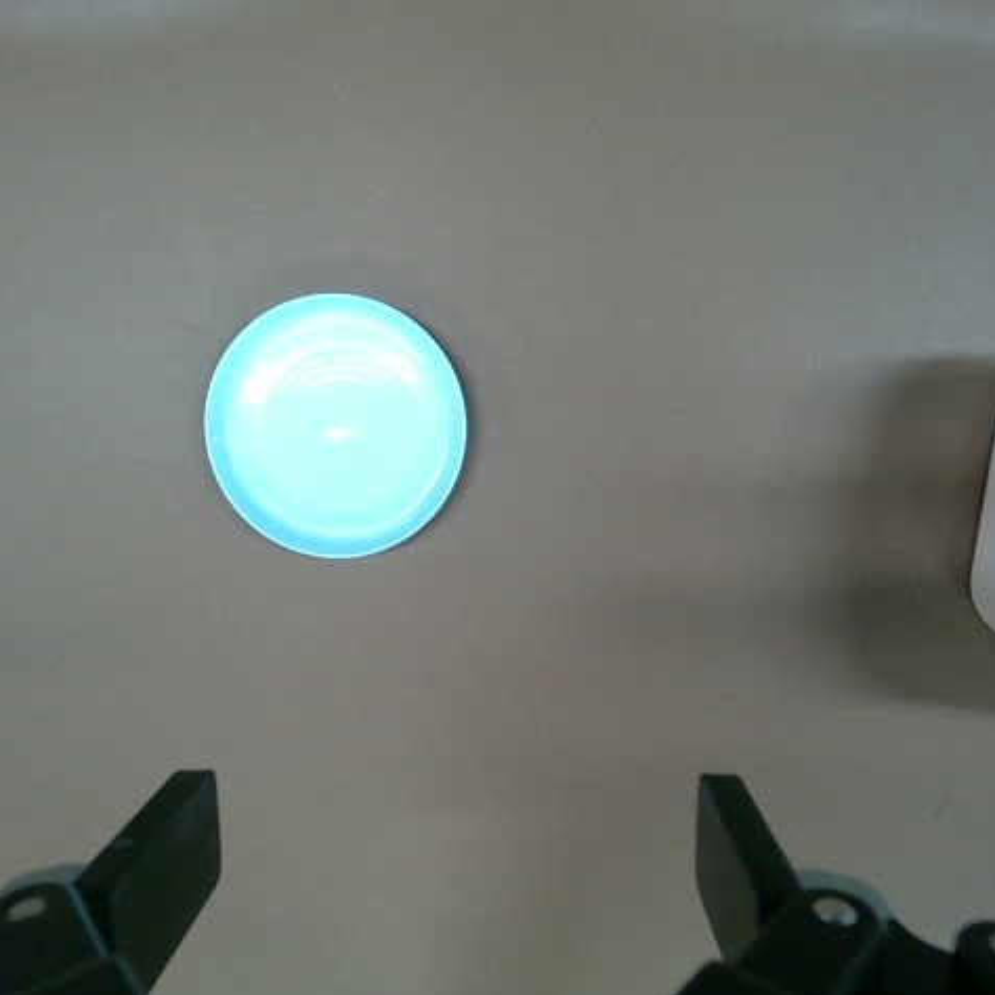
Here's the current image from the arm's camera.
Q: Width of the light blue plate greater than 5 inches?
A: yes
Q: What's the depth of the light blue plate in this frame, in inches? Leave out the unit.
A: 23
